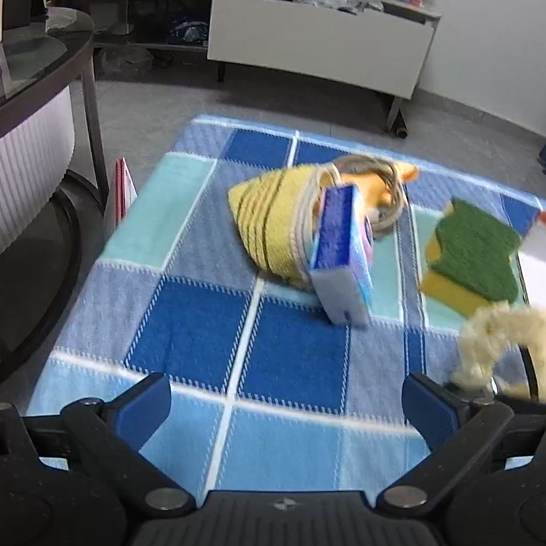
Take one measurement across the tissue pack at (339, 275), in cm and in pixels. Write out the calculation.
Actual size ~ 8.8 cm
Opposite edges: (338, 325), (342, 185)
Apparent size = sqrt((342 - 338)**2 + (325 - 185)**2) = 140 px
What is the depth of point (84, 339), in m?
0.209
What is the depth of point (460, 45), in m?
1.275
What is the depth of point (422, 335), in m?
0.253
